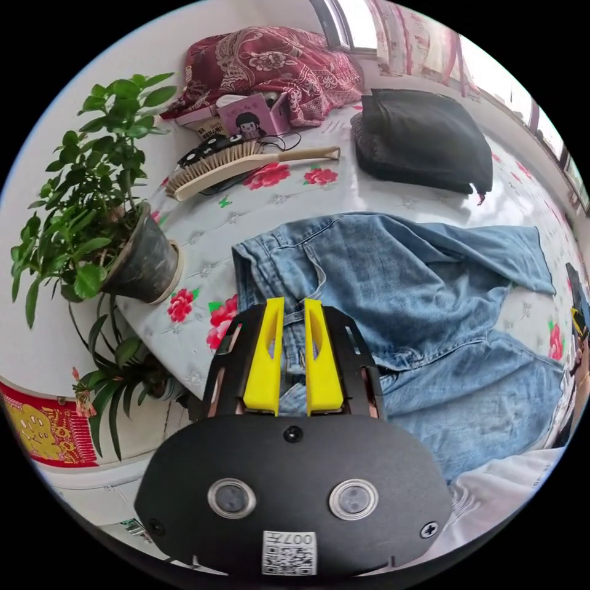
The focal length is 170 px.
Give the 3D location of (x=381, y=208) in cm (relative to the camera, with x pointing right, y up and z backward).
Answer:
(19.8, 21.8, -34.8)

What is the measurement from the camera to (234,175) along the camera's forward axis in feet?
1.460

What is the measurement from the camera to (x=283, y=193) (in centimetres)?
41.5

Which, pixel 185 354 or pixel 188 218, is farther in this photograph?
pixel 188 218

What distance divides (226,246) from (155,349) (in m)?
0.334

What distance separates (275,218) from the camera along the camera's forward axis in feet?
1.284

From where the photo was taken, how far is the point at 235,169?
427 mm

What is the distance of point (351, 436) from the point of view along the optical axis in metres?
0.045

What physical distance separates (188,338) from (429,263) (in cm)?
52.5

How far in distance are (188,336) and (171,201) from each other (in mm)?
639

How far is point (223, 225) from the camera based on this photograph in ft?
1.400

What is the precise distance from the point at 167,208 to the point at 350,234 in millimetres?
768

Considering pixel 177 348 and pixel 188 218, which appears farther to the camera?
pixel 188 218

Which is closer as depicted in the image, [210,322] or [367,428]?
[367,428]

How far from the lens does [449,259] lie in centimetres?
25.4

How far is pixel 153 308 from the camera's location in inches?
15.43

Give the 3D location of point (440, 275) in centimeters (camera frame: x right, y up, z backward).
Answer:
(27.3, 4.7, -26.1)

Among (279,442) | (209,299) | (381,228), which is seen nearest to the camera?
(279,442)

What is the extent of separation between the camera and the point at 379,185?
14.52 inches

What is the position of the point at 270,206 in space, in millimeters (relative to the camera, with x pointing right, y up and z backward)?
(-71, 242, -408)

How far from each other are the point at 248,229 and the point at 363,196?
297 millimetres

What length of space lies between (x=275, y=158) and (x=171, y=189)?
1.210ft

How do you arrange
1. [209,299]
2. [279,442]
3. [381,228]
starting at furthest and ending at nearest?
1. [209,299]
2. [381,228]
3. [279,442]
